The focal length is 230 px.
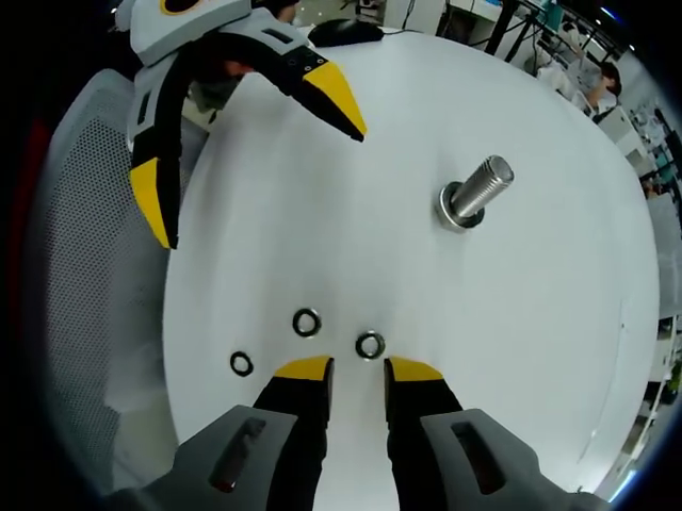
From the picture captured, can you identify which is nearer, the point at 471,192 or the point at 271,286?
the point at 471,192

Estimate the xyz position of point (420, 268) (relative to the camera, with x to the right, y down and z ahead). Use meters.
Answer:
(0.048, 0.006, 0.147)

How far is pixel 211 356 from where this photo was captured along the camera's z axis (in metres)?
0.14

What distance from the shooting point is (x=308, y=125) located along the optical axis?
171mm

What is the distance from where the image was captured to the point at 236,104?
18.1 cm

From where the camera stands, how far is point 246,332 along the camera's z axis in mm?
139

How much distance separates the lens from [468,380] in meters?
0.13

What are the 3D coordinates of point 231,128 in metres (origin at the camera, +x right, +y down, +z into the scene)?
(-0.116, -0.131, 0.174)

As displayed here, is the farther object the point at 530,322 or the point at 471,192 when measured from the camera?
the point at 530,322

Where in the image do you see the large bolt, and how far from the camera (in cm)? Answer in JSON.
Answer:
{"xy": [469, 195], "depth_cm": 11.7}

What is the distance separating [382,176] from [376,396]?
158mm

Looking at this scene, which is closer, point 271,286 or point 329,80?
point 329,80

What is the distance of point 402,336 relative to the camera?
5.48 inches

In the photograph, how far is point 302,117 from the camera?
0.569 ft

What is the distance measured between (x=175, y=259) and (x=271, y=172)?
0.11 metres

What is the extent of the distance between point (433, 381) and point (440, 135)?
193 millimetres

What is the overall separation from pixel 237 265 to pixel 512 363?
0.23 m

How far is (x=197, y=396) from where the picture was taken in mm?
128
